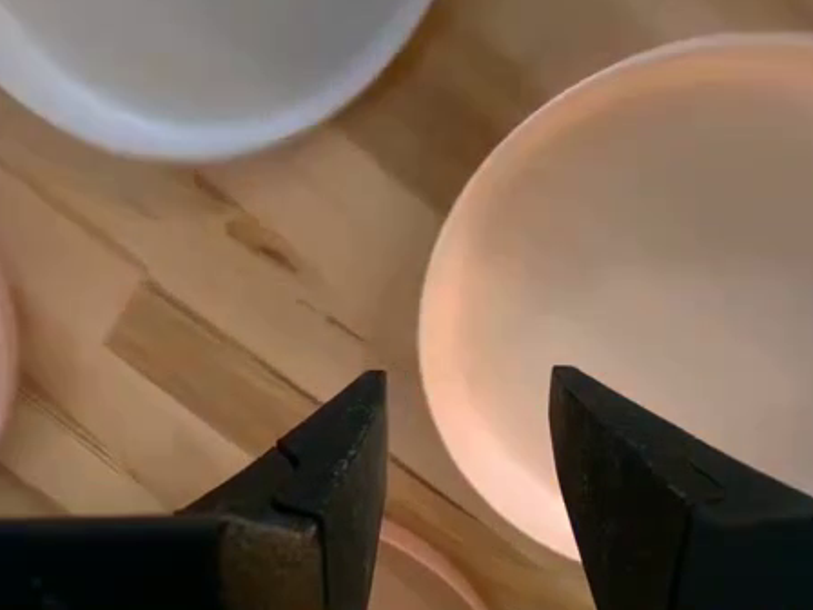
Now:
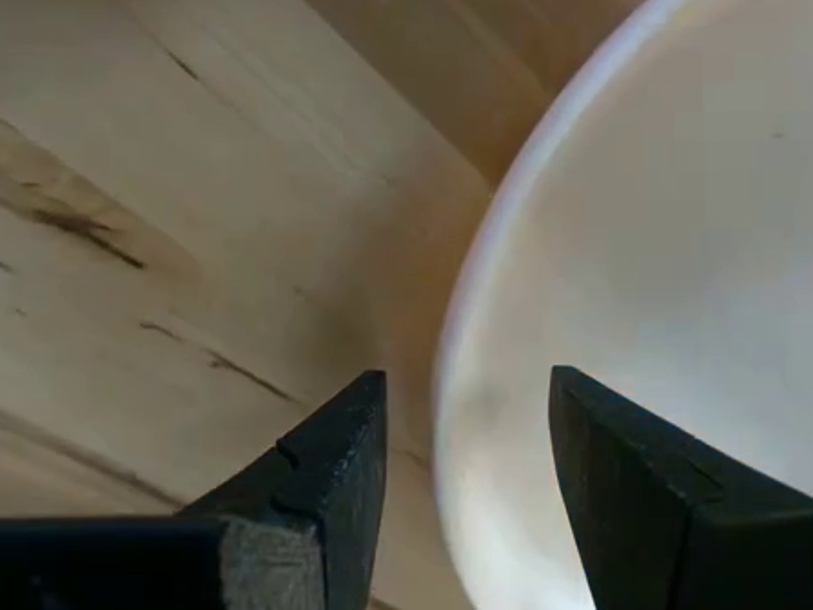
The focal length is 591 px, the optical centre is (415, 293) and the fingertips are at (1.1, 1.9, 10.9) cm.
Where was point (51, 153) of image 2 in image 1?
[263, 224]
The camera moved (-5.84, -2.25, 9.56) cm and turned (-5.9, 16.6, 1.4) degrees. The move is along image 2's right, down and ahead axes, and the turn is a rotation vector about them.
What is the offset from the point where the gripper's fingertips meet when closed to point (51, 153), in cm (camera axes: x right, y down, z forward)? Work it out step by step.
Match in image 1: (263, 224)
Lens distortion: small
Corrected for the turn = (263, 224) rotated by (5.9, -16.6, -1.4) degrees = (51, 154)
Shift in y = 154 − 153 = 1 px, too small to triangulate
Depth by eye ≈ 9.2 cm
Right of the camera = (x − centre x) × depth / focal length = (51 − 415) × 9.2 / 591 = -5.7 cm
Down from the camera = (y − centre y) × depth / focal length = (153 − 293) × 9.2 / 591 = -2.2 cm
Offset = (right, down, depth) − fingertips = (-5.7, -2.2, 9.2) − (1.1, 1.9, 10.9) = (-6.8, -4.1, -1.7) cm
If I closed now, would that point be between the fingertips? no
